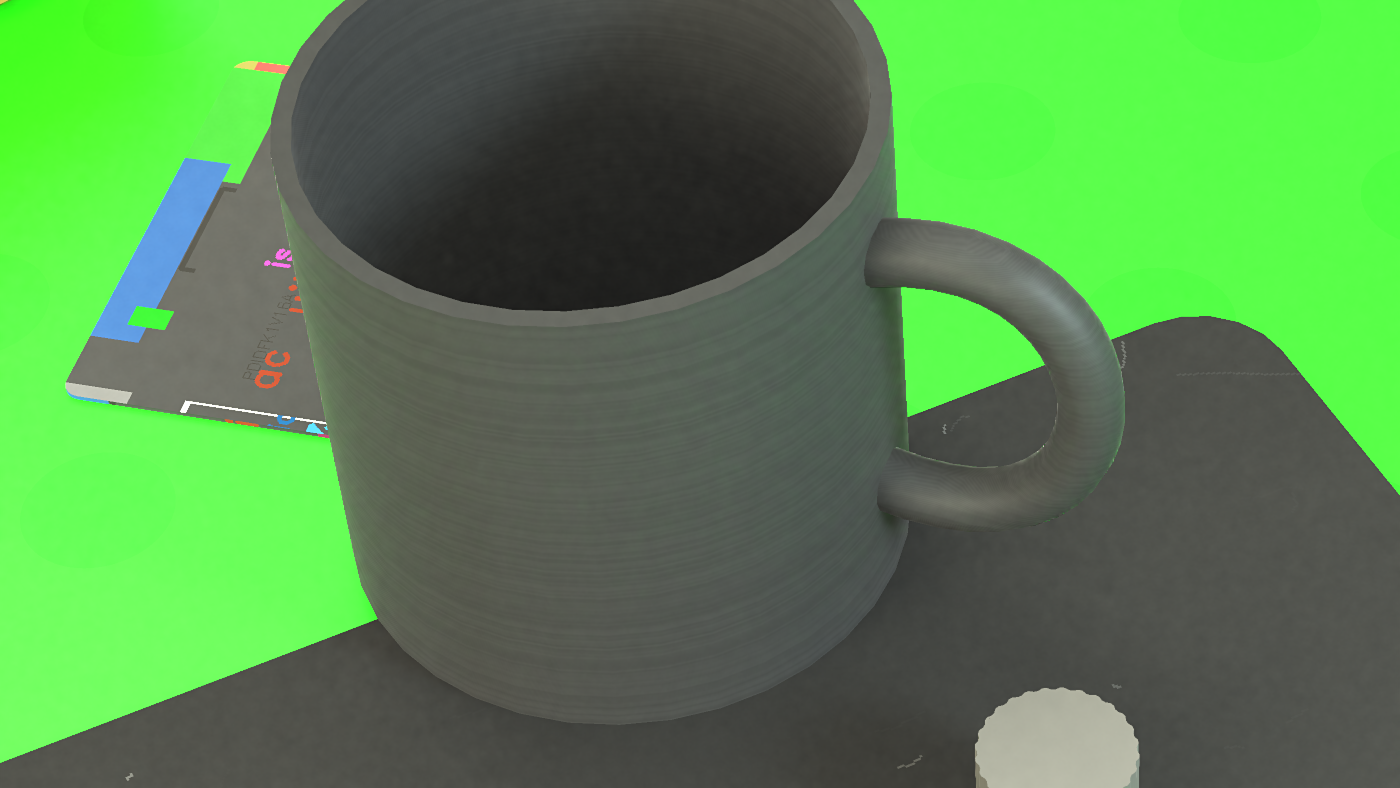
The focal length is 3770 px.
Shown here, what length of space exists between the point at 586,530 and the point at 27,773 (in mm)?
100

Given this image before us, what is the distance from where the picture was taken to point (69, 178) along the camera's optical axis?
0.67 m

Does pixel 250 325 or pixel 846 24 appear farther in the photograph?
pixel 250 325

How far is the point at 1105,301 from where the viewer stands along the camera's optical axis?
2.059 ft

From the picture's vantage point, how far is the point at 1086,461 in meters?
0.55

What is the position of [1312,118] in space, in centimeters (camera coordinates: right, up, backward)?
(10.6, 4.8, -65.5)

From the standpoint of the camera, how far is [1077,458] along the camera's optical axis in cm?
54.7

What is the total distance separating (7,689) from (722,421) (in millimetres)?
131

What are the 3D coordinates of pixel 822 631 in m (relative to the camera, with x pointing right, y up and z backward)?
(0.019, -0.036, -0.574)

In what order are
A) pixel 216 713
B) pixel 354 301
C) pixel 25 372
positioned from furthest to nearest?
1. pixel 25 372
2. pixel 216 713
3. pixel 354 301

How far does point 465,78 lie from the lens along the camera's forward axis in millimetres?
585

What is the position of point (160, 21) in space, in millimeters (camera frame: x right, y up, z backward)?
(-99, 69, -696)

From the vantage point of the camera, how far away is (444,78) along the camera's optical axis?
0.58 metres

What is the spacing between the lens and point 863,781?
1.838 ft

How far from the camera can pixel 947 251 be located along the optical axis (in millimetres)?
530

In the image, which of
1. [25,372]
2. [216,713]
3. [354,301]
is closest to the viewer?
[354,301]

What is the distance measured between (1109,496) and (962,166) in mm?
82

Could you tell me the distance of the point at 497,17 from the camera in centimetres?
58.0

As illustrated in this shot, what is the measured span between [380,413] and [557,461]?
0.093 feet

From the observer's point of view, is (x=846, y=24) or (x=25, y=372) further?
(x=25, y=372)

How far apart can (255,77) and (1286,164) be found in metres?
0.18

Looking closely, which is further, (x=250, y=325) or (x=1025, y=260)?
(x=250, y=325)

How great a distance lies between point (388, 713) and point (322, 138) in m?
0.09
